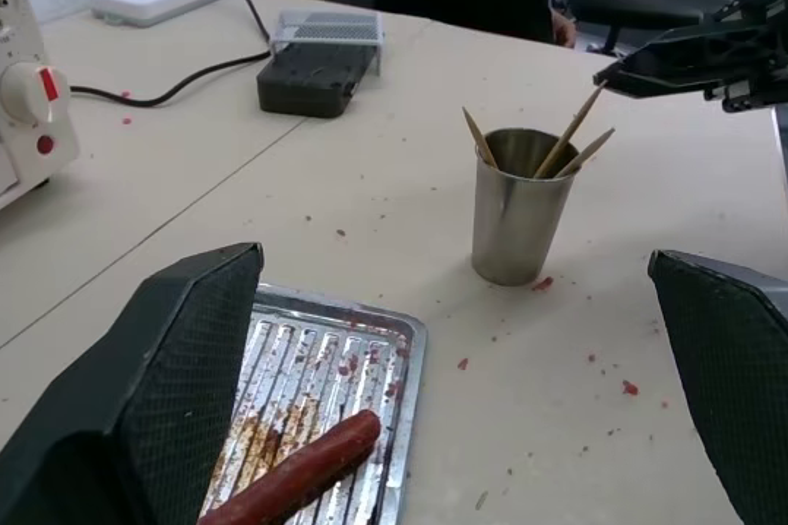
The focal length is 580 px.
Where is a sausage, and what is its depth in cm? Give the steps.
Pixel: (309, 470)
Edges: (268, 473), (292, 509)
Size in the image = √((292 − 268)² + (509 − 473)²) = 43 px
True size ≈ 1.8 cm
Depth = focal length × true size / size in the image = 580 × 1.8 / 43 = 24.3 cm
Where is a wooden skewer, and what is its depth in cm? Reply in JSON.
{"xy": [553, 160], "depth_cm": 34.2}
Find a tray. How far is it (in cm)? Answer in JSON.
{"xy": [325, 360], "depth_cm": 30.0}
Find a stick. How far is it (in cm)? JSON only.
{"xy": [478, 138], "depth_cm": 34.0}
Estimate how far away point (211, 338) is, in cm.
7.8
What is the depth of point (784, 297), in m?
0.072
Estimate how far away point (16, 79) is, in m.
0.333
